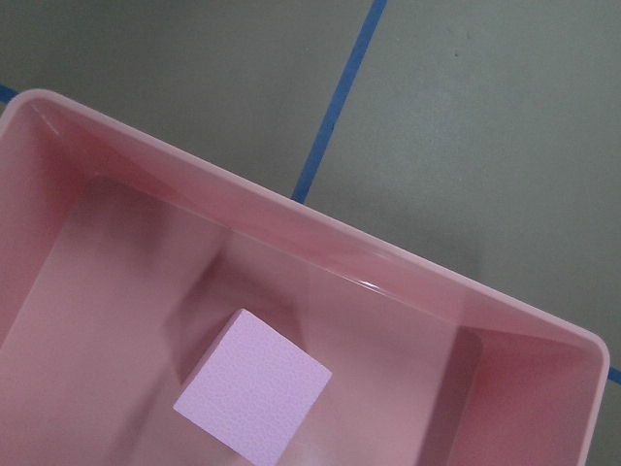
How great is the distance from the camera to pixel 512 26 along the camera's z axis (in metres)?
0.378

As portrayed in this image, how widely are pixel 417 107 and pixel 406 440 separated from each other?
9.71 inches

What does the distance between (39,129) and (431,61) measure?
11.07 inches

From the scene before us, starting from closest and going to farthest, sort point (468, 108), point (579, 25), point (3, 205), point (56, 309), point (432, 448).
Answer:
point (3, 205) → point (56, 309) → point (432, 448) → point (468, 108) → point (579, 25)

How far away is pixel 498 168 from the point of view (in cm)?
35.9

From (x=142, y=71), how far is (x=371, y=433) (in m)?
0.296

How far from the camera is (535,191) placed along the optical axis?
1.192 ft

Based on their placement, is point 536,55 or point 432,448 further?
point 536,55

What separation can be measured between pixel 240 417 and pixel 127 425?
0.094 m

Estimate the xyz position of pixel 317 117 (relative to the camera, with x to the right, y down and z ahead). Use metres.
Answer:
(0.005, -0.087, 0.334)

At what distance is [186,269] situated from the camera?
299 millimetres

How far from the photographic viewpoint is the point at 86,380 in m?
0.279

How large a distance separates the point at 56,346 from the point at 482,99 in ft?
1.169

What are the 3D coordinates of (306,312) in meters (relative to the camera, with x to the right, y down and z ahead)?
(-0.003, 0.053, 0.311)

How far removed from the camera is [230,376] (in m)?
0.236

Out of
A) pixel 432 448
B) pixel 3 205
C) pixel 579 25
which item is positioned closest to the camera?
pixel 3 205

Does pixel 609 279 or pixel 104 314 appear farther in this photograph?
pixel 609 279

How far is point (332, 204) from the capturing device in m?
0.328

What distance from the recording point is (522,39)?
0.378 metres

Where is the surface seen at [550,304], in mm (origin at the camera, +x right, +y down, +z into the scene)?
(189, 55, 354)

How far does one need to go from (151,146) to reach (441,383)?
25.3cm

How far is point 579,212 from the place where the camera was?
14.55 inches
